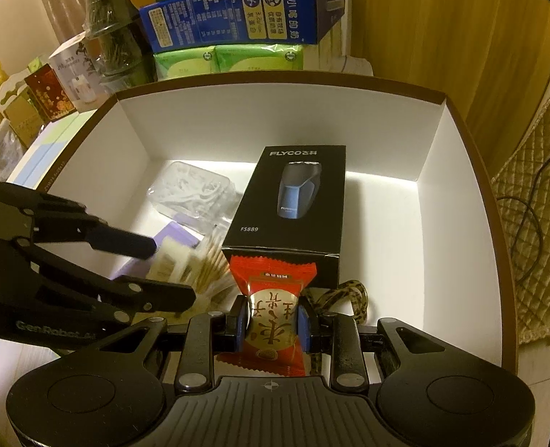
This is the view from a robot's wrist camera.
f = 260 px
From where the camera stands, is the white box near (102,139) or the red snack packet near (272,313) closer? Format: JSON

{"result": "red snack packet"}

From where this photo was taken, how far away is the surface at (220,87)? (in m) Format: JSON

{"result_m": 0.225}

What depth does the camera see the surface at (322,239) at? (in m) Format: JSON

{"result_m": 0.167}

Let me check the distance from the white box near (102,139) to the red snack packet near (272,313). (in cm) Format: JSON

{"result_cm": 25.7}

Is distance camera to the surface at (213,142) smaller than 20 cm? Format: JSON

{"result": false}

